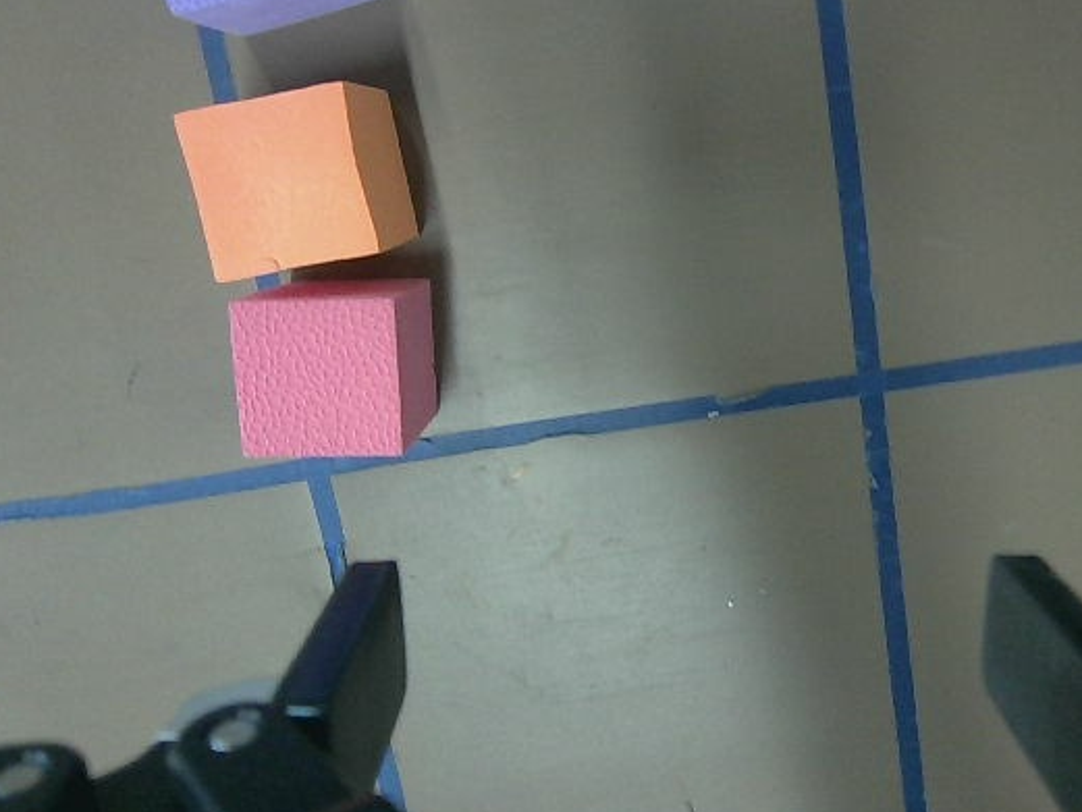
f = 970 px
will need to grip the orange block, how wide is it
It measures about 7.8 cm.
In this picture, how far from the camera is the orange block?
33.6 cm from the camera.
